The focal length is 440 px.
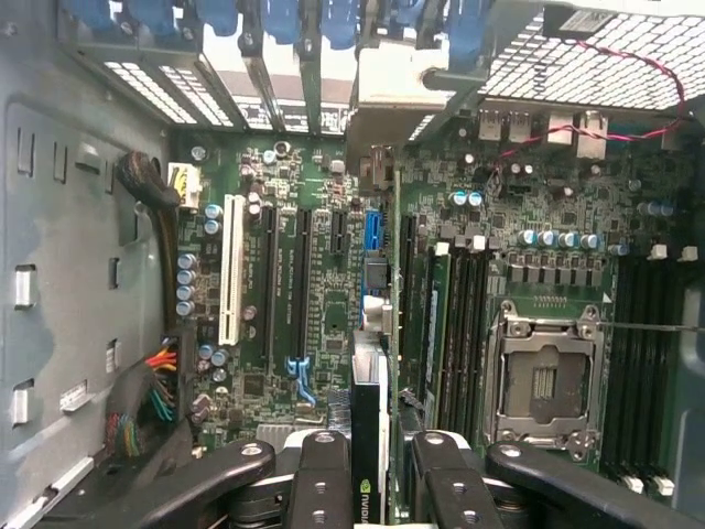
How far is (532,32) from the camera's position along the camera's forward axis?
6.24 inches

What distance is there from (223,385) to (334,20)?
0.21m

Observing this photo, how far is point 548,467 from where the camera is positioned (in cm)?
9.4

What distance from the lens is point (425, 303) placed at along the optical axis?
10.48 inches

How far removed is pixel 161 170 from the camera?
24.4 centimetres

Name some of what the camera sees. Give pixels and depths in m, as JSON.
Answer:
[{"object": "motherboard", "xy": [247, 380], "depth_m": 0.262}, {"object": "gpu", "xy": [368, 418], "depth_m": 0.125}]

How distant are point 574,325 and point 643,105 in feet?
0.43

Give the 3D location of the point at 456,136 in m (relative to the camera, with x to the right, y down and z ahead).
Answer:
(0.063, -0.081, 0.261)

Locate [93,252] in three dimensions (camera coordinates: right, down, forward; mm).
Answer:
(-108, -7, 179)

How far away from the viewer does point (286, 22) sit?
0.454ft

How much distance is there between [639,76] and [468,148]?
93mm

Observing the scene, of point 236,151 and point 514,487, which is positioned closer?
point 514,487

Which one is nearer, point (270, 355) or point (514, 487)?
point (514, 487)

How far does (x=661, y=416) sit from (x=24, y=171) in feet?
1.19

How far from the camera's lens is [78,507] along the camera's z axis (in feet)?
0.51

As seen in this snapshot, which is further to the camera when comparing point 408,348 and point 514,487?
point 408,348

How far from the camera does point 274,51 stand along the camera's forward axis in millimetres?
150

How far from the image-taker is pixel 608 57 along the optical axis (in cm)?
17.4
